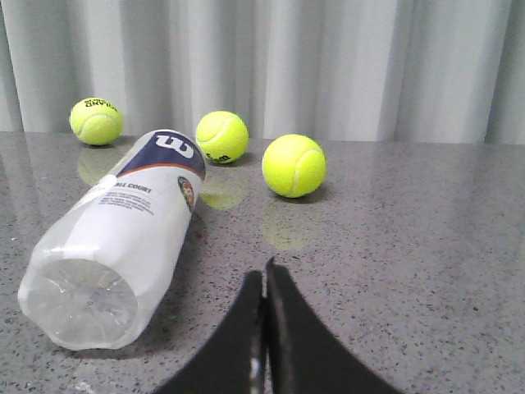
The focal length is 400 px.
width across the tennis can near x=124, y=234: 6.9 centimetres
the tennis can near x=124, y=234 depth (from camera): 21.5 centimetres
